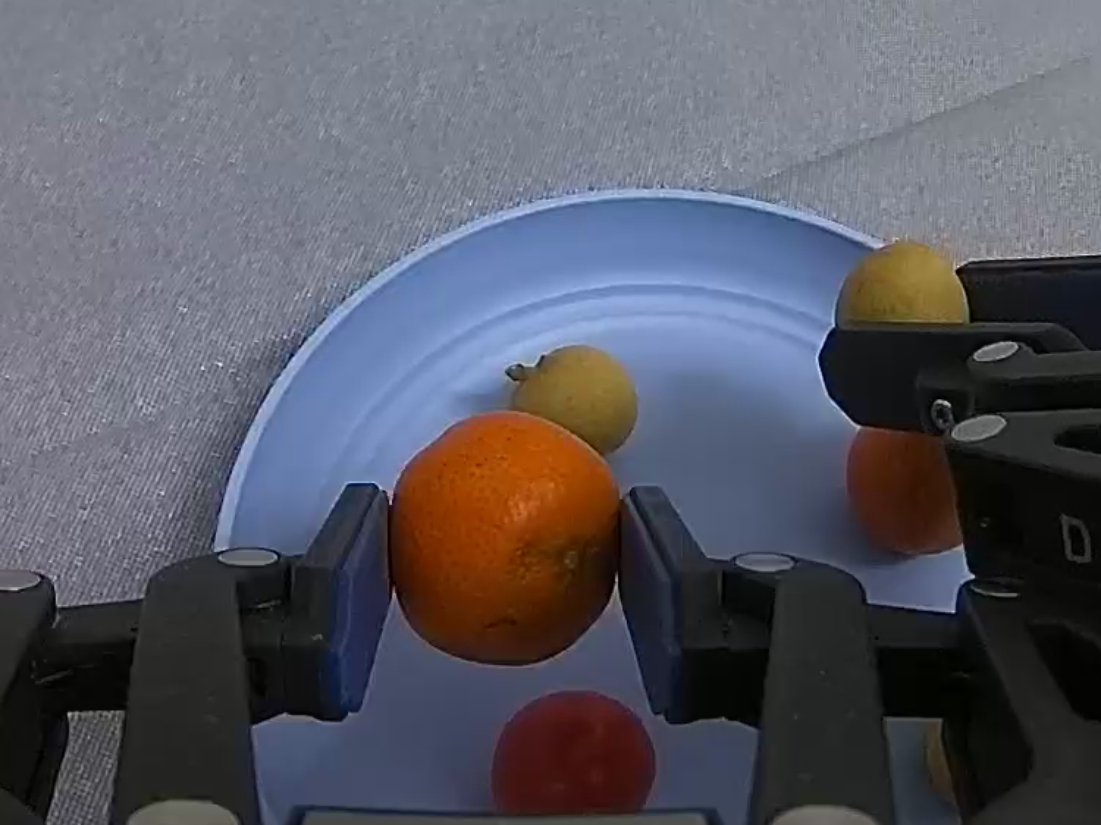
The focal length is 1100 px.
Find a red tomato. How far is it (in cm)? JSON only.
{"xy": [571, 747], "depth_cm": 17.8}
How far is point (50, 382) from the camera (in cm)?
23.2
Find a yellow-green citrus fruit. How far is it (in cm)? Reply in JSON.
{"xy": [900, 286], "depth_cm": 18.9}
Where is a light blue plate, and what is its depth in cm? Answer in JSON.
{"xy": [422, 323], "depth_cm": 23.6}
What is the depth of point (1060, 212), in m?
0.31
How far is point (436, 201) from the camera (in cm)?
27.9
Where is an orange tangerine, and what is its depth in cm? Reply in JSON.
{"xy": [504, 538], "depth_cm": 14.1}
